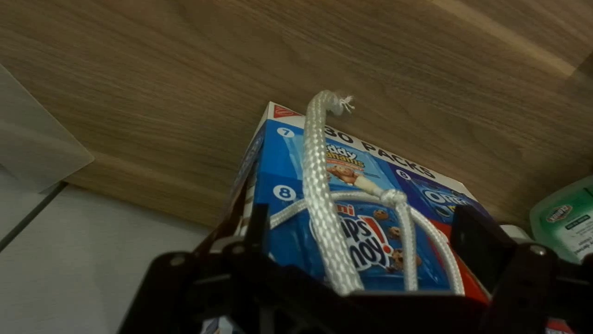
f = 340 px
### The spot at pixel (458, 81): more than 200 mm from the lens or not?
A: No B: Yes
B

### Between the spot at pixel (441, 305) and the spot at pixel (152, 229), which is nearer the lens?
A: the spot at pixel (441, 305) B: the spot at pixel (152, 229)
A

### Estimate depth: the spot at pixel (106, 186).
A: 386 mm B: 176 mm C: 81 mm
A

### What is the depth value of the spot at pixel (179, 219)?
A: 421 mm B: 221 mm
A

